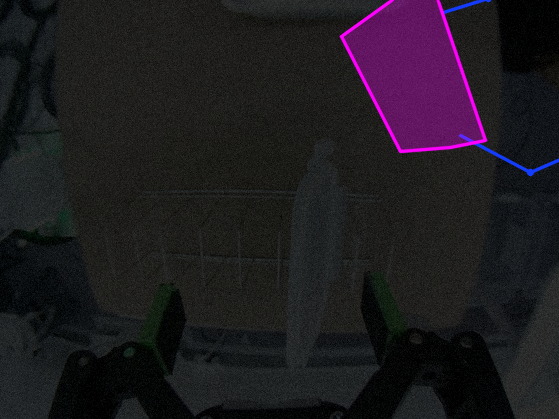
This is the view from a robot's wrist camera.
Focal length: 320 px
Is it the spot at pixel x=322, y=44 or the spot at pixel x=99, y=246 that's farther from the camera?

Looks like the spot at pixel x=99, y=246.

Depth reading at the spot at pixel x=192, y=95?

Roughly 35.2 cm from the viewpoint.

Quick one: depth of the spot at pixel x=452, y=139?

The spot at pixel x=452, y=139 sits about 32.9 cm away.

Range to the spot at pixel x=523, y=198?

Estimated at 113.2 cm.

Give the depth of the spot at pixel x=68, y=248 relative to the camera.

Looks like 157.8 cm.

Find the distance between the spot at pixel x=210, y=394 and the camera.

That's 143.4 cm.

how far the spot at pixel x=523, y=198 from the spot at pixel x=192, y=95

I get 141.6 cm.

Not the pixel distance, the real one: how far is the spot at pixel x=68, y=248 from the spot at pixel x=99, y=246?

They're about 151.8 cm apart.

